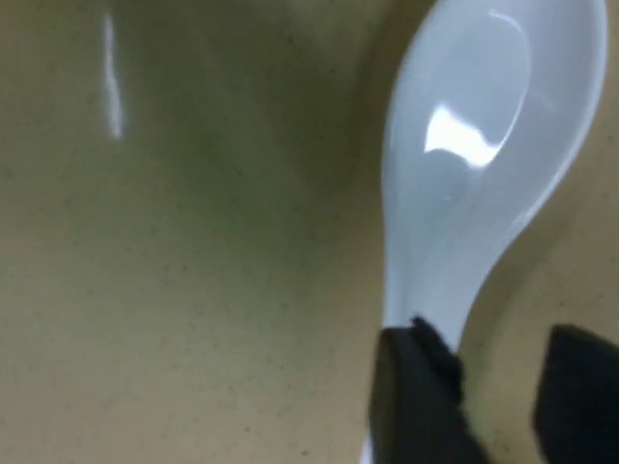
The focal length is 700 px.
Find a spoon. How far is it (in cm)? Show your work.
Position in the image: (504, 61)
Endpoints: (391, 103), (570, 164)
Apparent span = sqrt((570 - 391)^2 + (164 - 103)^2) = 189 px
Physical span: about 4.3 cm
Distance from the camera = focal length * physical span / apparent span = 700 * 4.3 / 189 = 15.9 cm
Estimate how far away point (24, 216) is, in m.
0.14
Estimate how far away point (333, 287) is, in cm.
17.2
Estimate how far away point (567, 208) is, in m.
0.16
